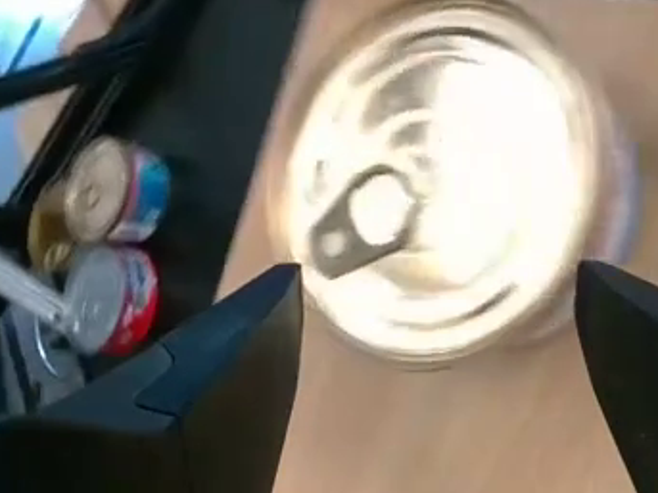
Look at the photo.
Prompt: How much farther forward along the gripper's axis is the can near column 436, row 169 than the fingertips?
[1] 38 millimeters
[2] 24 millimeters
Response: [1] 38 millimeters

